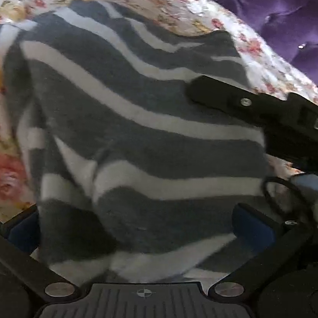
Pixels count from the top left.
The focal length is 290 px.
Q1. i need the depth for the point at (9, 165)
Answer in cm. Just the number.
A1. 13.9

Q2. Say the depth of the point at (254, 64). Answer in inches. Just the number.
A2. 15.4

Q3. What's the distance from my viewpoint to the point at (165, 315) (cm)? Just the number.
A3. 5.6

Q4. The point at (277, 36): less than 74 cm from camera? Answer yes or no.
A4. yes

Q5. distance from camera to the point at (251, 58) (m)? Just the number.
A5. 0.397

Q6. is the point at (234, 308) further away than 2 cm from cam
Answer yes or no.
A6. yes

